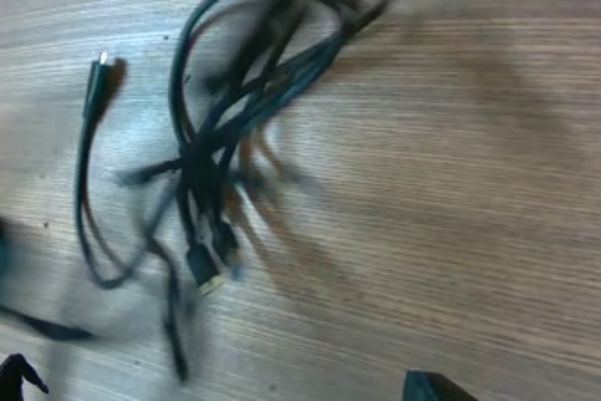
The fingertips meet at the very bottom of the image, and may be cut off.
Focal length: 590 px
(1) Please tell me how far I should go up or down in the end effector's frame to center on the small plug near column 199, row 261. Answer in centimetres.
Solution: Down: 11.3 cm
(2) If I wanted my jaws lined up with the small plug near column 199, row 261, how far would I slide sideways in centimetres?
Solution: Left: 1.3 cm
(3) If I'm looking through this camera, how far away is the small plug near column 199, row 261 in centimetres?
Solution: 34.4 cm
